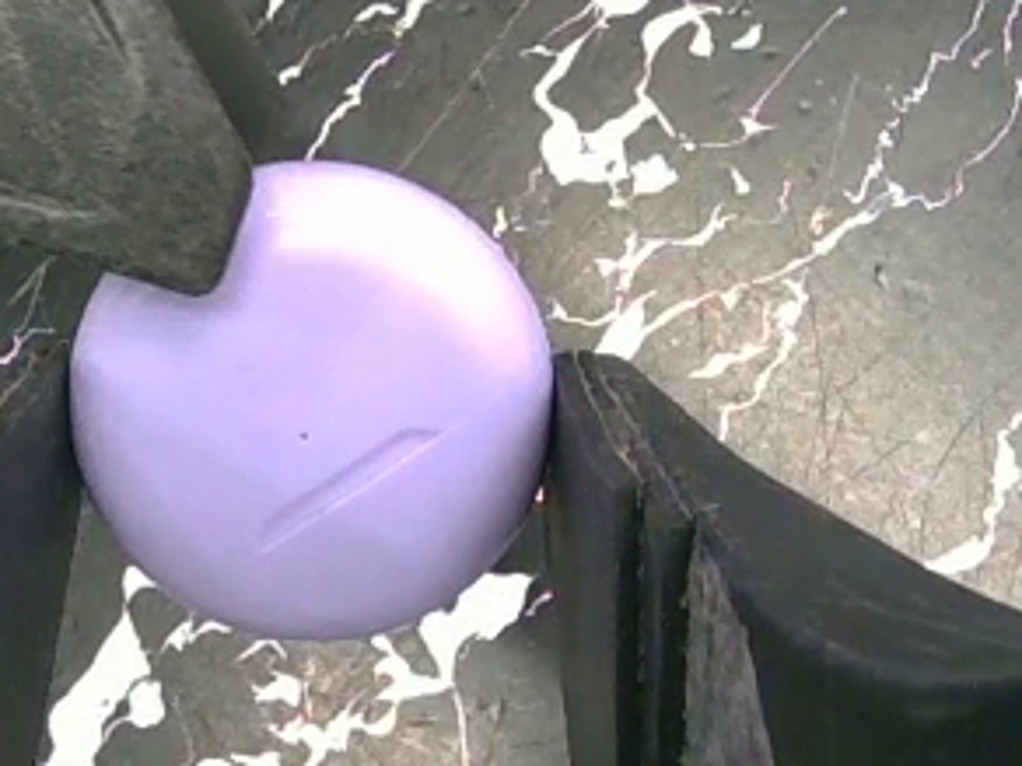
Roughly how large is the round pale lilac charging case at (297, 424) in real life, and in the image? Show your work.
Physical size ≈ 4.7 cm
Edge pixels: (124, 547), (513, 273)
Apparent size = √((513 - 124)² + (547 - 273)²) = 476 px
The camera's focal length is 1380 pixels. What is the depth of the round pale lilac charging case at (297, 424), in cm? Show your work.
Distance from the camera = focal length × physical size / apparent size = 1380 × 4.7 / 476 = 13.6 cm
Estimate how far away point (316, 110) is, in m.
0.262
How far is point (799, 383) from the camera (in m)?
0.239
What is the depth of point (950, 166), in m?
0.241
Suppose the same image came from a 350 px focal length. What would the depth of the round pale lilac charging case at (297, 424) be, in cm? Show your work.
Distance from the camera = focal length × physical size / apparent size = 350 × 4.7 / 476 = 3.5 cm
